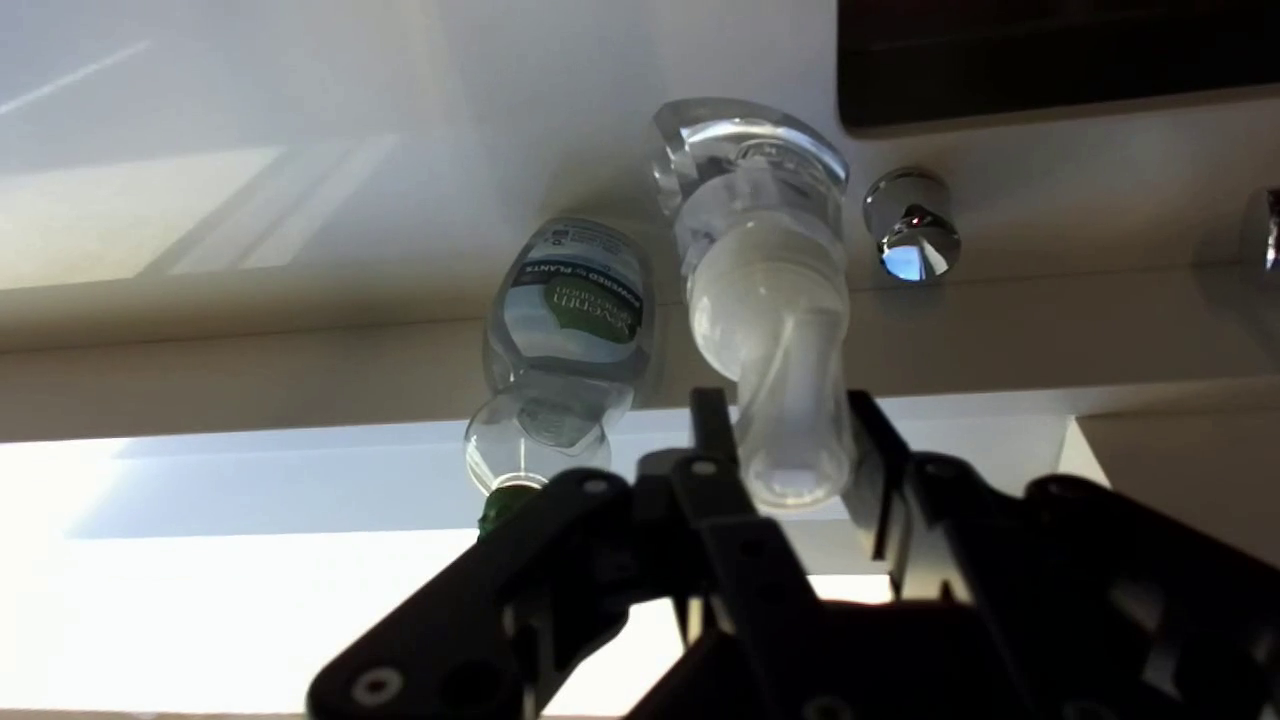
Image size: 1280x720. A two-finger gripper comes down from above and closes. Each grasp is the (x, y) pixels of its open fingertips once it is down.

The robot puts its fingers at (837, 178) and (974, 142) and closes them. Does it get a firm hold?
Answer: No

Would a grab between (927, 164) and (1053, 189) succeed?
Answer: No

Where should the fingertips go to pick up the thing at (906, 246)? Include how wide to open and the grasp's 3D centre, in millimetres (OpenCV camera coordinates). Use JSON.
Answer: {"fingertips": [[854, 248], [967, 197]], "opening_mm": 62, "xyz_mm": [144, -75, 400]}

